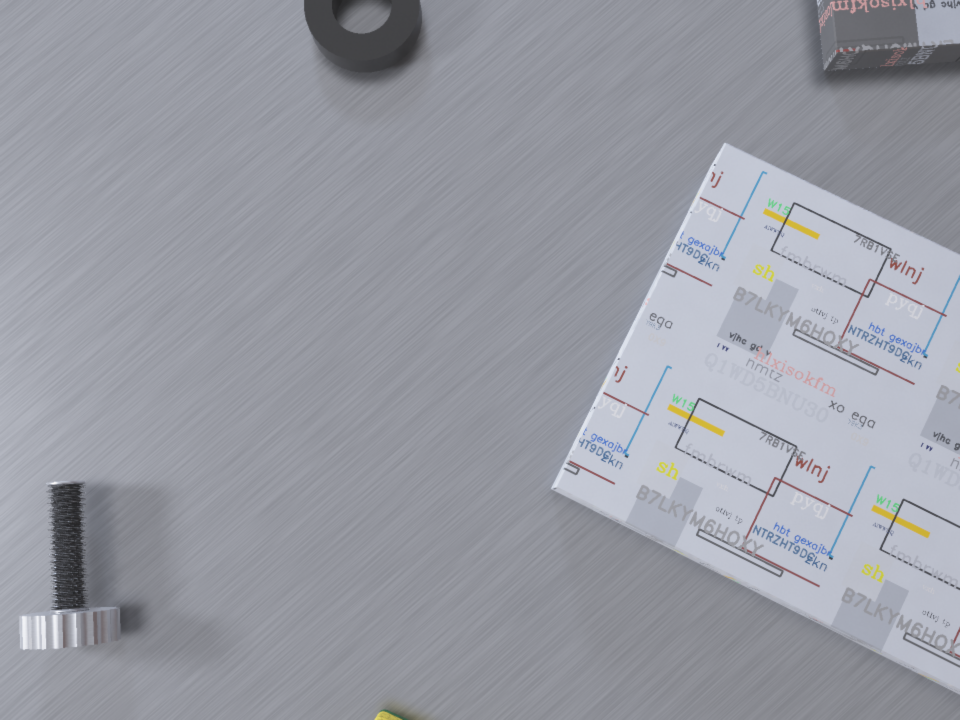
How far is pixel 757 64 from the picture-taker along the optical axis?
0.699 meters

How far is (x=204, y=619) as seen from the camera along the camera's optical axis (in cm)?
67.1

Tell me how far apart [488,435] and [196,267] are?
180 mm

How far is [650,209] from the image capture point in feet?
2.267

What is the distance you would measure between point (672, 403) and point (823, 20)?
0.230 m

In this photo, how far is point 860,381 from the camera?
628 mm

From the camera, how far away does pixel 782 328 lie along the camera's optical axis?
24.88 inches

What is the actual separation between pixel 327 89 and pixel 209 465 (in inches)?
8.34

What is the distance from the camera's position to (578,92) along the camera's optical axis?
0.699 meters

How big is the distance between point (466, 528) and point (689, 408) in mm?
134

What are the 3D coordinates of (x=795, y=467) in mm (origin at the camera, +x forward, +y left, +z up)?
(624, -152, -52)

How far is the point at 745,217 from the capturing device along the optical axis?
639 millimetres

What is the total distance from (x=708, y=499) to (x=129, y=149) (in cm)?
35.9

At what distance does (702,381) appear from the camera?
0.630 m

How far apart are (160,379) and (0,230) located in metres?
0.120

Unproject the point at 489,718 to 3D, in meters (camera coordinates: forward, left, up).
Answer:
(0.662, -0.005, -0.183)

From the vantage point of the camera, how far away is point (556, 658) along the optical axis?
0.665 m

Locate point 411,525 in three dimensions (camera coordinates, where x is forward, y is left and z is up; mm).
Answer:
(674, 36, -86)
